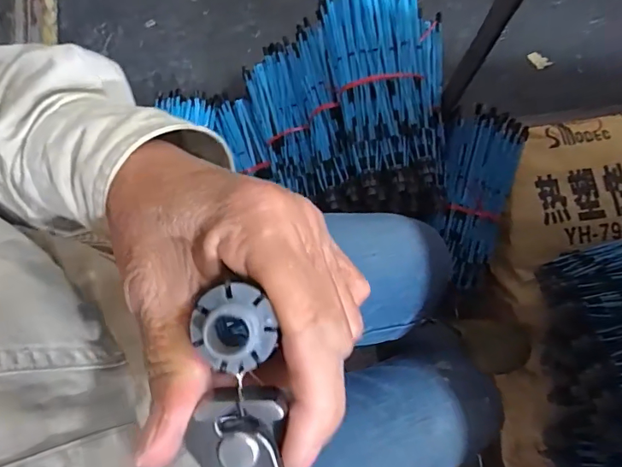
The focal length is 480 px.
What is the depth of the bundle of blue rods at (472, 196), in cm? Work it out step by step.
Edges: (506, 113), (456, 285)
Actual size ≈ 29.5 cm
Size in pixels = √((506 − 456)² + (285 − 113)²) = 179 px
Depth = focal length × actual size / size in pixels = 480 × 29.5 / 179 = 79.1 cm
